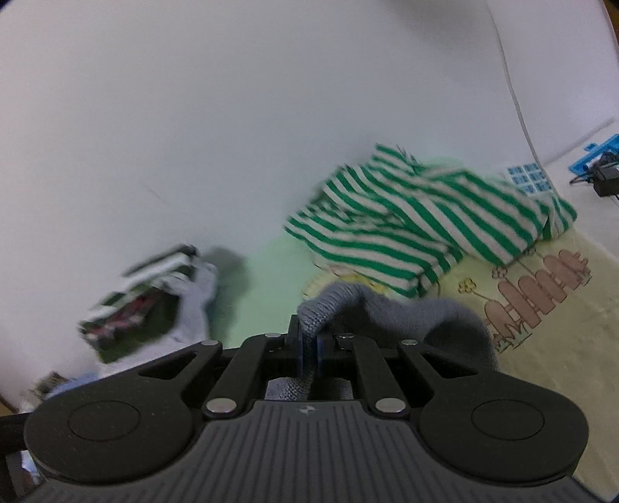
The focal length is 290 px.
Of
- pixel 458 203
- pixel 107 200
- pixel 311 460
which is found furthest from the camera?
pixel 107 200

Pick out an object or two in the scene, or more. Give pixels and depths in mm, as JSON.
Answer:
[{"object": "crumpled green-and-white striped shirt", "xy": [422, 224], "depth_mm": 273}, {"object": "grey knit sweater", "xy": [406, 313], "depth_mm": 143}]

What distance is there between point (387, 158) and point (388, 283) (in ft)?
0.651

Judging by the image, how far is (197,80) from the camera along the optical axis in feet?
1.187

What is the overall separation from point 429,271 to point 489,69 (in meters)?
0.448

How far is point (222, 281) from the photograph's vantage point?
537mm

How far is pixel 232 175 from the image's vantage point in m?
0.451

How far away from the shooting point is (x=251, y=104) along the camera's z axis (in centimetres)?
39.6

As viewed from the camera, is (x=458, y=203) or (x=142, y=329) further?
(x=142, y=329)

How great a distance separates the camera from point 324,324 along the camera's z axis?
119 mm

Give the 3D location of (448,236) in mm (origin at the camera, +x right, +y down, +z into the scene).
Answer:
(131, -17, 251)

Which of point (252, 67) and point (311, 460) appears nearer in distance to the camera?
point (311, 460)

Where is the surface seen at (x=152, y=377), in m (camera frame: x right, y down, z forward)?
(-0.044, 0.034, 0.066)

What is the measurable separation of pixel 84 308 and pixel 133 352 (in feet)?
1.256

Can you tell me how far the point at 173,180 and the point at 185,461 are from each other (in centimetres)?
48.2

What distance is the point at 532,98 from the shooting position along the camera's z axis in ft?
1.337

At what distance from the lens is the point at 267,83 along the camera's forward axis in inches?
15.03

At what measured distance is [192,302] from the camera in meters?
0.400
